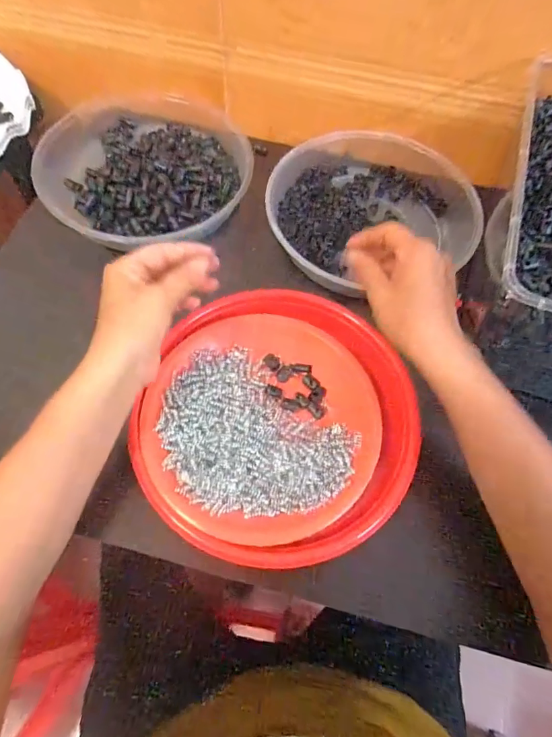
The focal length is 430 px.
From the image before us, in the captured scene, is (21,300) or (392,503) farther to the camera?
(21,300)

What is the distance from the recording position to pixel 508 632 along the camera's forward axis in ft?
1.02

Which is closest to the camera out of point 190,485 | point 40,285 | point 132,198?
point 190,485

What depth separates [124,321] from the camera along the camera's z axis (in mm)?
292

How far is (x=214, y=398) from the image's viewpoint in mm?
373

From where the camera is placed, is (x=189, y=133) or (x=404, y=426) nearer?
(x=404, y=426)

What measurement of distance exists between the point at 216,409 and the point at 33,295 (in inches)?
14.17

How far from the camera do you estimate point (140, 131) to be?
54.9cm

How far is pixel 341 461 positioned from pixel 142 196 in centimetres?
34.6

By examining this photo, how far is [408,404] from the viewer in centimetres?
37.0

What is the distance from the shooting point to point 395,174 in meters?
0.53

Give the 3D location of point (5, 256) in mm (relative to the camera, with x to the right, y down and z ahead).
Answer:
(-338, -140, 535)

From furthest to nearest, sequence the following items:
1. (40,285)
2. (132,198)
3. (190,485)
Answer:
(40,285) > (132,198) > (190,485)

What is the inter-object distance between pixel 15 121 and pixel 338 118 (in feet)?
1.28

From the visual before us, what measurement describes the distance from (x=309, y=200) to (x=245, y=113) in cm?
15.3

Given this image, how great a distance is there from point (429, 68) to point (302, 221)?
236 millimetres

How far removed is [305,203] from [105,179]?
0.23m

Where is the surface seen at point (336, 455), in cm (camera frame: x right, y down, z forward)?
(5.0, 7.2, 35.4)

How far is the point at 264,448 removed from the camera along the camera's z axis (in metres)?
0.36

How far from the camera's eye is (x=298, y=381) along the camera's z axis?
39.8cm

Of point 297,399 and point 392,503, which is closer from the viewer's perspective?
point 392,503

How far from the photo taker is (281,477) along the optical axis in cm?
34.8

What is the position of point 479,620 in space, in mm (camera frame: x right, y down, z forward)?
(155, 192, 326)
